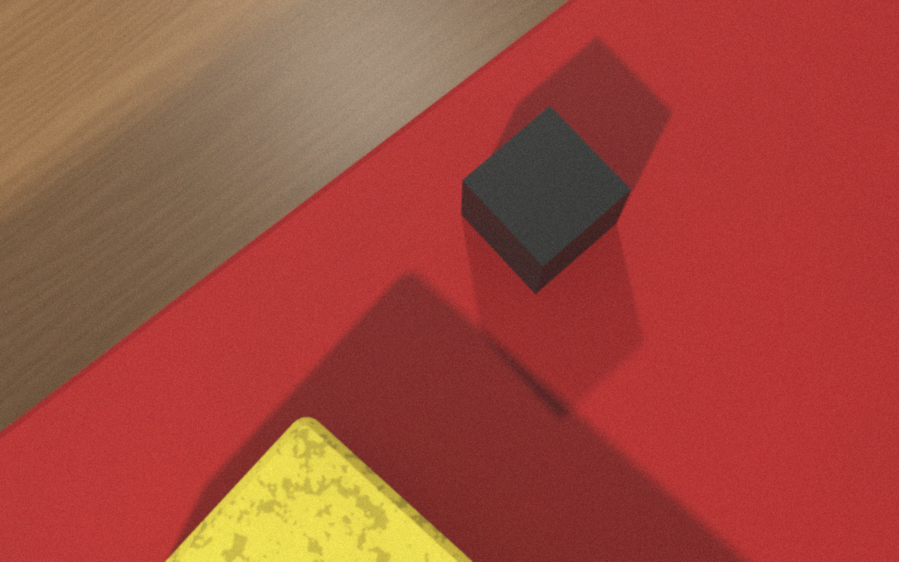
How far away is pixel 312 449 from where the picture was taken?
0.867 feet

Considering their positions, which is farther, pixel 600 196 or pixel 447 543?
pixel 600 196

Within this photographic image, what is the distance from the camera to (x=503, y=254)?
0.31m

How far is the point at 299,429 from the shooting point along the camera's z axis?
0.27 m

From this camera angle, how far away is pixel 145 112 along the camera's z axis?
111.9cm

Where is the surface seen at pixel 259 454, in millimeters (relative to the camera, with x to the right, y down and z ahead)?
(-42, 39, 303)

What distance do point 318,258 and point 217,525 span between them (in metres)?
0.08

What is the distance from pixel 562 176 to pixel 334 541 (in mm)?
92

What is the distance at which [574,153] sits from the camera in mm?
293

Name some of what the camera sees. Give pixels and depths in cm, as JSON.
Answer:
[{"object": "cube", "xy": [543, 199], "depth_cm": 29.1}]

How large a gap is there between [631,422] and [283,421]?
3.08 inches

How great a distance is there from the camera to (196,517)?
0.30m

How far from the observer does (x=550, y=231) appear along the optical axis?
0.29m

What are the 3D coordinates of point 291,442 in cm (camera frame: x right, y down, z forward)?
(-3.1, 3.1, 26.5)

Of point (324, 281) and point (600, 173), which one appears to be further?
point (324, 281)

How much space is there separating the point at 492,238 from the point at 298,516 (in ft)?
0.27

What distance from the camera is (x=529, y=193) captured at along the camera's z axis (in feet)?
0.96

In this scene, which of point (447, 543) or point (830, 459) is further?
point (830, 459)
